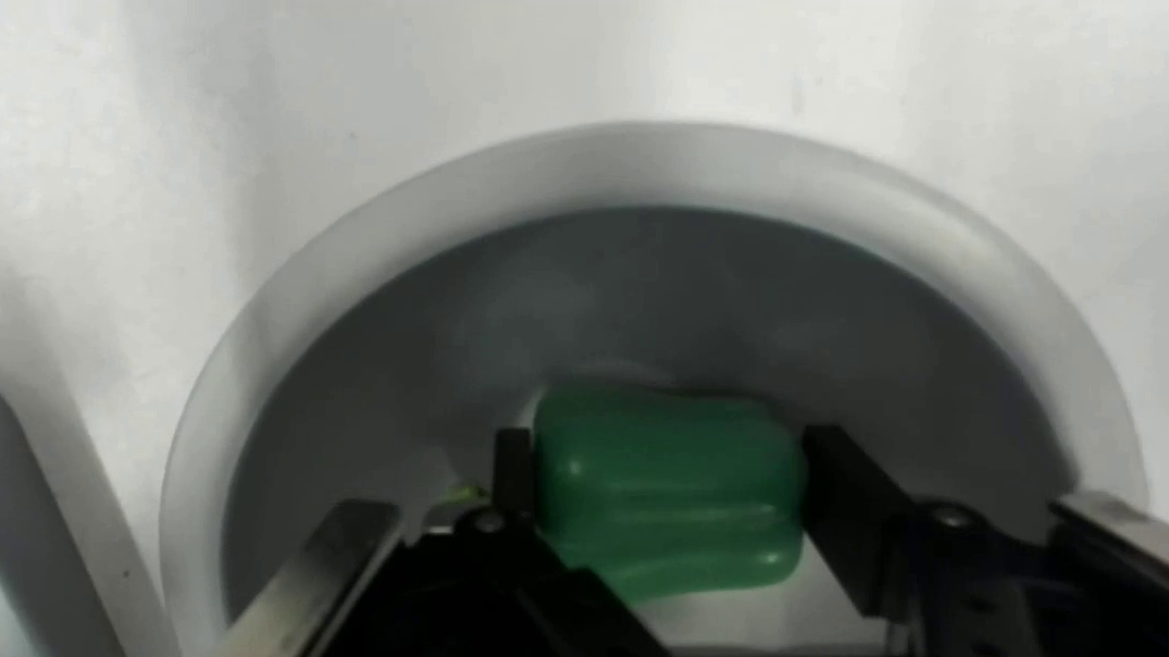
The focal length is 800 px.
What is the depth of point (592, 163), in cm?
10.8
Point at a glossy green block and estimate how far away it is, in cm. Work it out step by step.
Location: (669, 495)
Edges: (537, 489), (802, 505)
Size in the image = √((802 - 537)² + (505 - 489)²) = 265 px
Actual size ≈ 4.4 cm
Depth = focal length × actual size / size in the image = 800 × 4.4 / 265 = 13.3 cm
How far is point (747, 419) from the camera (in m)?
0.130
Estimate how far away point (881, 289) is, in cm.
11.9
